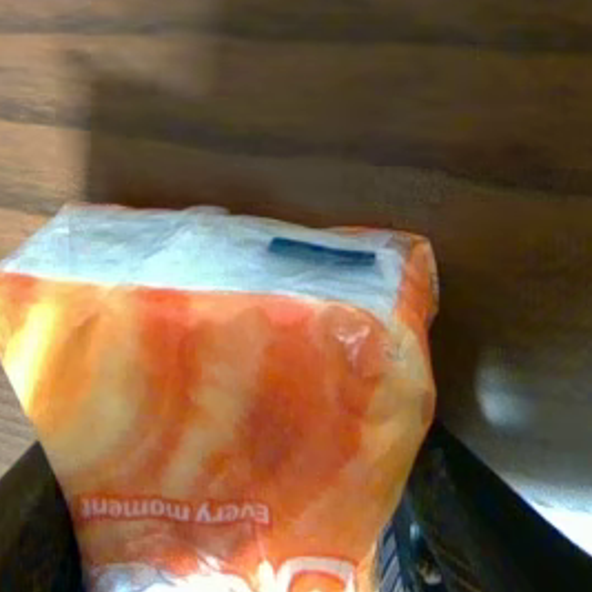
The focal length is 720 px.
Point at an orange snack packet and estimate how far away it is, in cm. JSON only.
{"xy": [205, 333], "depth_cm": 6.7}
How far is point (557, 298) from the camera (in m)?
0.07
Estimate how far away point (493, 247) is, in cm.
7.6
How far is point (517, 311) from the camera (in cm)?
7.8
